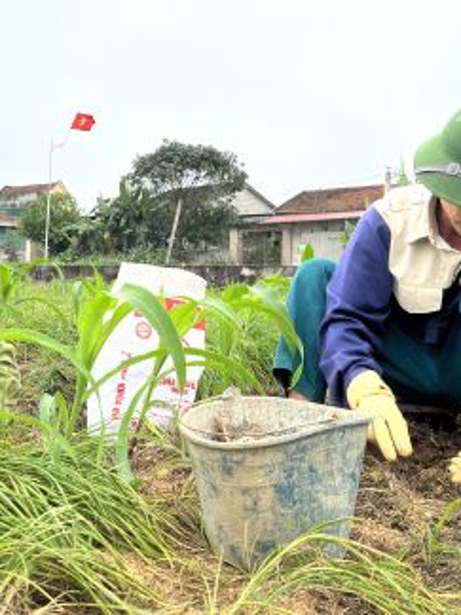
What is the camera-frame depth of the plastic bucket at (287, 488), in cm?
85.3
